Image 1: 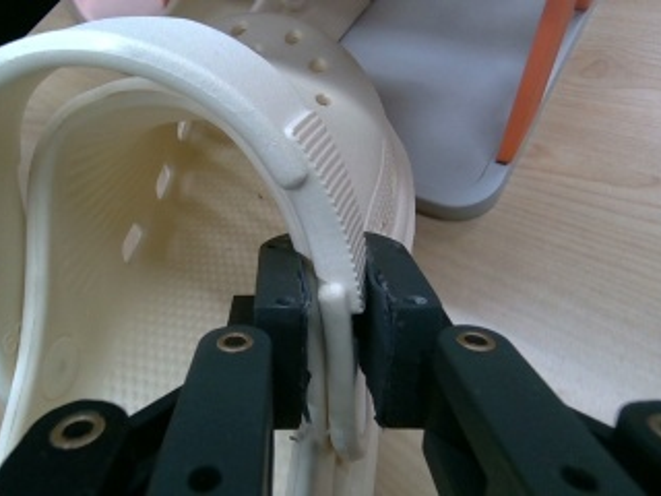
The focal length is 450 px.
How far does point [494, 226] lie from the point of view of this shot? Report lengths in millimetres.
221mm.
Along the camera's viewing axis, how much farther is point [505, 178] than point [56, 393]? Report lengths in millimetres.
68mm.
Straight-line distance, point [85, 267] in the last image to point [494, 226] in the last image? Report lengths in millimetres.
180mm.
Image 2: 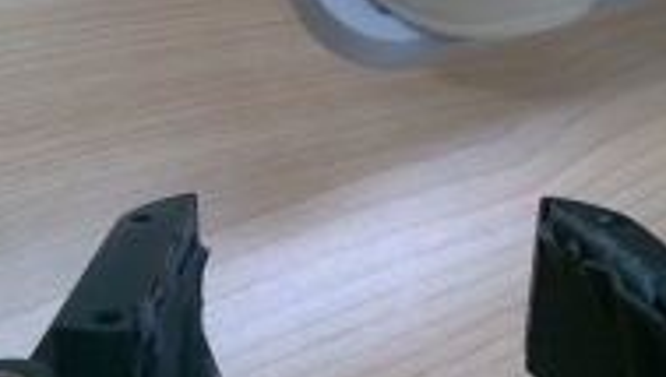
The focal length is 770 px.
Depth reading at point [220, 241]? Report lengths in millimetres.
186mm.
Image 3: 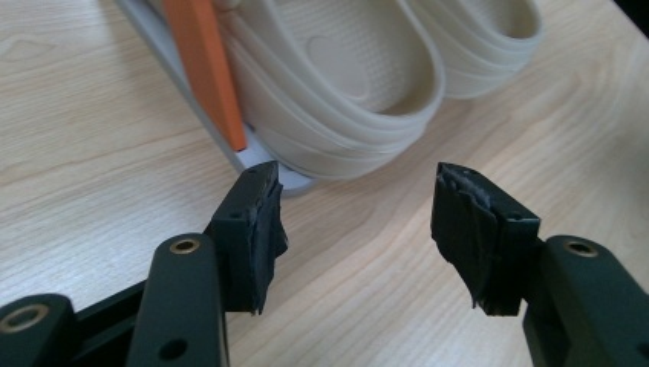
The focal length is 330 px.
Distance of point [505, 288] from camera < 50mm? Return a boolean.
False
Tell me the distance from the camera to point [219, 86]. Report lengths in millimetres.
137mm.
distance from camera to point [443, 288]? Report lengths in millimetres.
182mm.
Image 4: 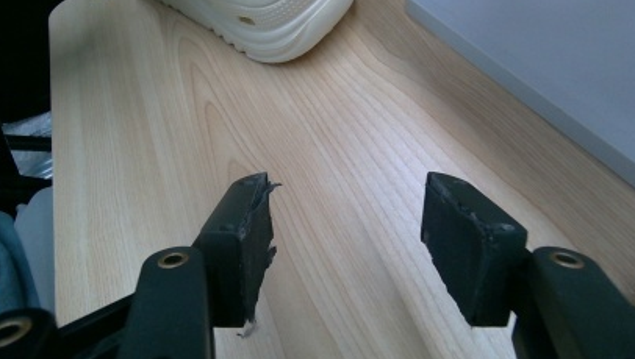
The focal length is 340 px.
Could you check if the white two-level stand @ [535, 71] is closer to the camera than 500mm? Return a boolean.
True
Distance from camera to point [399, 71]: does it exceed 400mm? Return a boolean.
False
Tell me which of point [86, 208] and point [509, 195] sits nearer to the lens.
Point [509, 195].
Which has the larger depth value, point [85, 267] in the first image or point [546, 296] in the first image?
Point [546, 296] in the first image.
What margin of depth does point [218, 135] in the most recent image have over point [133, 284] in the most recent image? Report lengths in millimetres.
39mm.
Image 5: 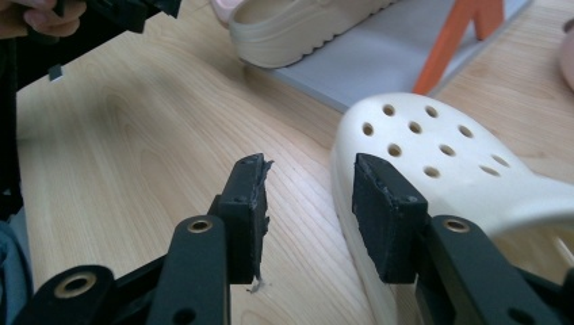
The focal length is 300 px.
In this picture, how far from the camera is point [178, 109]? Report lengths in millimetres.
339mm.
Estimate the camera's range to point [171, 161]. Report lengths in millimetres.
289mm.
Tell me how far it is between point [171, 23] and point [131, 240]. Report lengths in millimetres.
395mm.
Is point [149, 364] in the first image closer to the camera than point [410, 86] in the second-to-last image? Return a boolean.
True
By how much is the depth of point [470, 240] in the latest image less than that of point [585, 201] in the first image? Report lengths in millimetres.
151mm.
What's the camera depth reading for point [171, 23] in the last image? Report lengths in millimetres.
493mm.
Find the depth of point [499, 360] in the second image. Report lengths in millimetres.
198mm.
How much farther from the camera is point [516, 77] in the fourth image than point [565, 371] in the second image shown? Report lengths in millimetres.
89mm.
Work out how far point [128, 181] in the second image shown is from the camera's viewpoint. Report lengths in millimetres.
184mm.
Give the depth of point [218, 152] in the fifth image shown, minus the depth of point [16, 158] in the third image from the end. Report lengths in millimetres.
145mm.
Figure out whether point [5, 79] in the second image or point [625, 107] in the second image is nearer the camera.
Point [5, 79] in the second image.
